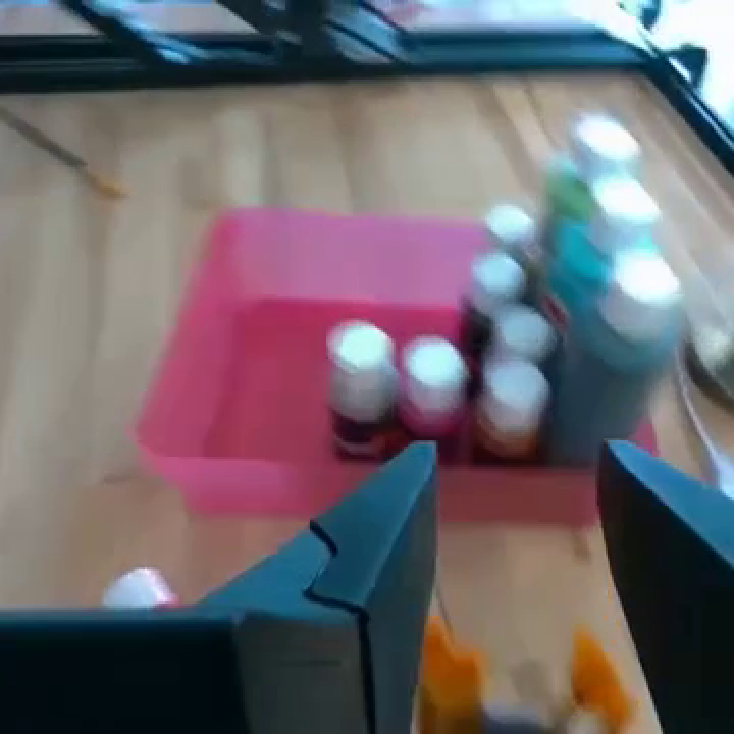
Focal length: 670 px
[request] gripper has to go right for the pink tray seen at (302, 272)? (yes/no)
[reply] No
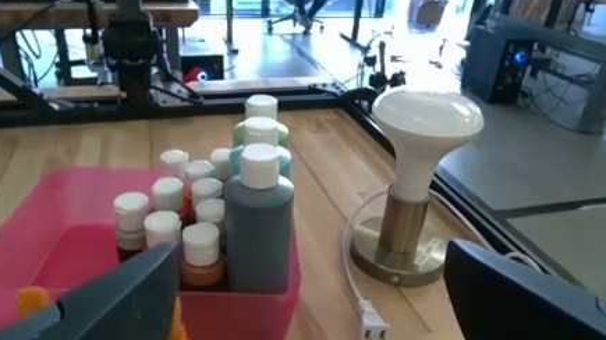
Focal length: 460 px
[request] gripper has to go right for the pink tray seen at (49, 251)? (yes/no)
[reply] No
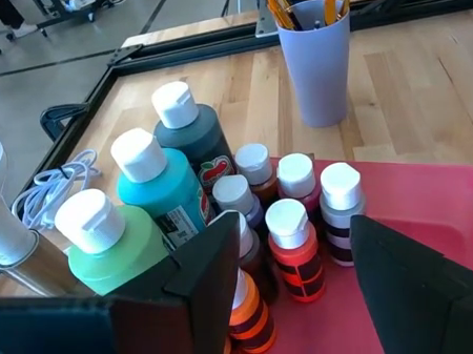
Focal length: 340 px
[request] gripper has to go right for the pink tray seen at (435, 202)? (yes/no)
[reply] Yes
